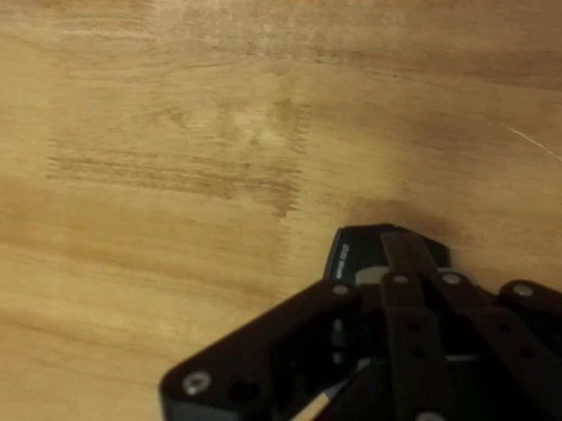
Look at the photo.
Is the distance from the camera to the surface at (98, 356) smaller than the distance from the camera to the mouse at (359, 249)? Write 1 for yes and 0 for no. 0
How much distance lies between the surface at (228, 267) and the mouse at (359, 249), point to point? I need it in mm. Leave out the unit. 78
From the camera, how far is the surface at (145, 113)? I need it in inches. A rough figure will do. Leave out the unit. 9
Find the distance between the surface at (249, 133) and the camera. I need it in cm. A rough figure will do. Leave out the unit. 22
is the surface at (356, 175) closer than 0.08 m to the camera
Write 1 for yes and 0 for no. 0
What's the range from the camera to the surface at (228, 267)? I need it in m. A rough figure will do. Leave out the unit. 0.23
